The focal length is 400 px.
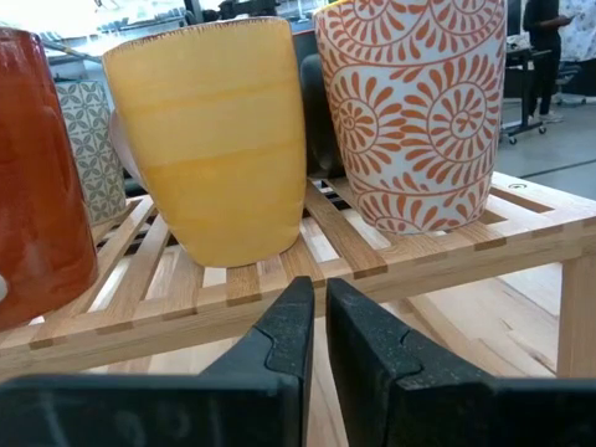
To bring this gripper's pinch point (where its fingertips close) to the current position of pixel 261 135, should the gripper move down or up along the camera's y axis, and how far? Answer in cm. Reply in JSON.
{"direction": "up", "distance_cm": 5.6}

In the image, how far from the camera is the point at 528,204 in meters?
0.21

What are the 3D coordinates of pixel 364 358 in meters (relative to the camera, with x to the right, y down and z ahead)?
(0.013, 0.026, 0.077)

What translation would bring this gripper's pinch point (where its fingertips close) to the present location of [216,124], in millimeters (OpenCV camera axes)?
(-38, -59, 52)

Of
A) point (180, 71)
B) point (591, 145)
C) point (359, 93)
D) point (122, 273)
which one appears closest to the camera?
point (180, 71)

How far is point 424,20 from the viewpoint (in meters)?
0.16

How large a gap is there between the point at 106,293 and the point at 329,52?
157 mm

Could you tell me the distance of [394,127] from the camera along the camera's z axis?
17.8 centimetres

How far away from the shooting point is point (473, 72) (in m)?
0.17

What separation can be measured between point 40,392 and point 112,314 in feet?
0.51

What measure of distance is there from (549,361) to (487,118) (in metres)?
0.24

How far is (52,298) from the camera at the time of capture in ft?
0.61

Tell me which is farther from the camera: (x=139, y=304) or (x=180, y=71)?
(x=139, y=304)

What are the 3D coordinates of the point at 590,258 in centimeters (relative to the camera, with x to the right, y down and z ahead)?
(13.9, 1.7, 19.7)

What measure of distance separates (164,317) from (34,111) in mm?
107

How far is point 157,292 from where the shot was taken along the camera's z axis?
0.619 ft

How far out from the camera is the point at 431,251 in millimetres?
183

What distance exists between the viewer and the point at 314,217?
0.24 metres

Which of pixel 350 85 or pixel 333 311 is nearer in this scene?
pixel 333 311

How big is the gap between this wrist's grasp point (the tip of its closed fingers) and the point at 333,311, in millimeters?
15

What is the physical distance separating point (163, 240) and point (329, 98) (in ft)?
0.44

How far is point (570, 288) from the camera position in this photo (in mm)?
205

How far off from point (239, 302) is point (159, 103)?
0.09m

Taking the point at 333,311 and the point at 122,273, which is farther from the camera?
the point at 122,273

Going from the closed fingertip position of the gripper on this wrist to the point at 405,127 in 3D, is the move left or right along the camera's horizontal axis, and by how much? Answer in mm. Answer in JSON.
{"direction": "right", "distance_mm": 41}

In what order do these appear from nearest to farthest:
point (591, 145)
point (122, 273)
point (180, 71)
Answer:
point (180, 71) → point (122, 273) → point (591, 145)

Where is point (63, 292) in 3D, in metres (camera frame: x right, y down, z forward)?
(-0.114, 0.034, 0.190)
